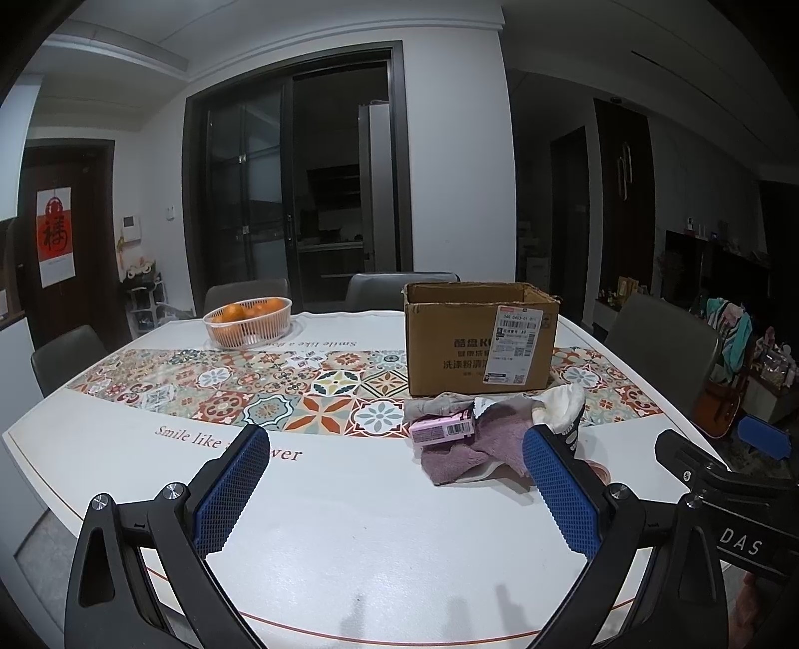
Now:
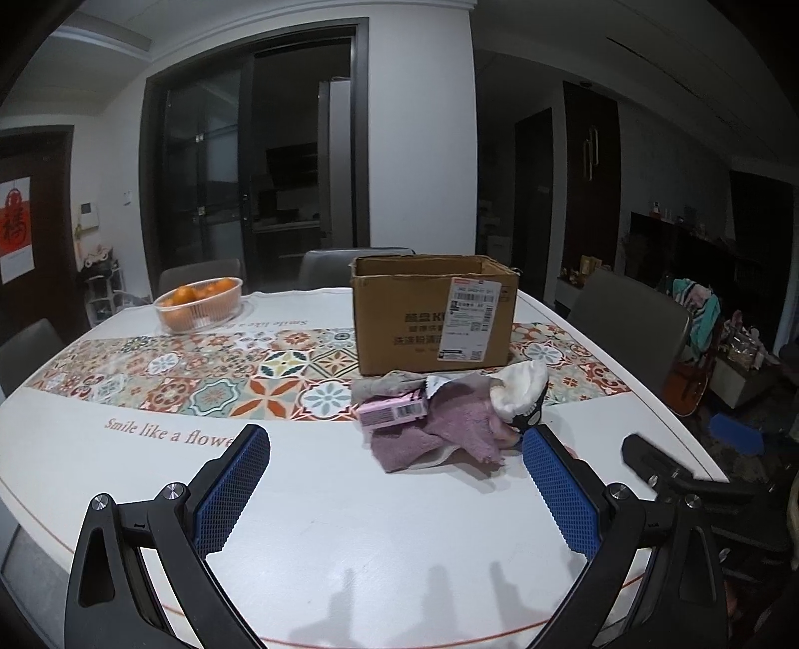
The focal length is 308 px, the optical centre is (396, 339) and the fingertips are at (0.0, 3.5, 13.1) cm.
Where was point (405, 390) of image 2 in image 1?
[455, 410]
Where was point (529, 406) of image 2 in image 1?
[567, 426]
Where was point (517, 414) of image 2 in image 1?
[556, 433]
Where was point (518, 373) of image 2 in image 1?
[557, 395]
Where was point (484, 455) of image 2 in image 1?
[525, 470]
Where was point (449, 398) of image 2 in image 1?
[494, 418]
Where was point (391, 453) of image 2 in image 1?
[440, 467]
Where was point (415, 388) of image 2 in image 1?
[464, 408]
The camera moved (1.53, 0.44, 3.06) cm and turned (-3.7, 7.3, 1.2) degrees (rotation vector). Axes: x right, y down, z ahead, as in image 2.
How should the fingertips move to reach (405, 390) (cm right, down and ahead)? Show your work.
Match in image 1: (455, 410)
Lens distortion: too large to triangulate
Estimated depth ≈ 31.9 cm
Right of the camera = (x - centre x) × depth / focal length = (405 - 396) × 31.9 / 308 = 0.9 cm
Down from the camera = (y - centre y) × depth / focal length = (390 - 339) × 31.9 / 308 = 5.3 cm
From the fingertips = (right, down, depth) - fingertips = (0.9, 5.3, 31.9) - (0.0, 3.5, 13.1) = (0.9, 1.8, 18.8) cm
If I closed now, would that point be between the fingertips? no
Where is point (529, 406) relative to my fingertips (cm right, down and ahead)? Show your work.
Match in image 1: (567, 426)
Lens distortion: too large to triangulate
Estimated depth ≈ 26.1 cm
Right of the camera ≈ 12.3 cm
Down from the camera ≈ 6.1 cm
From the fingertips = (right, down, depth) - fingertips = (12.3, 6.1, 26.1) - (0.0, 3.5, 13.1) = (12.3, 2.6, 13.0) cm
If I closed now, would that point be between the fingertips? no
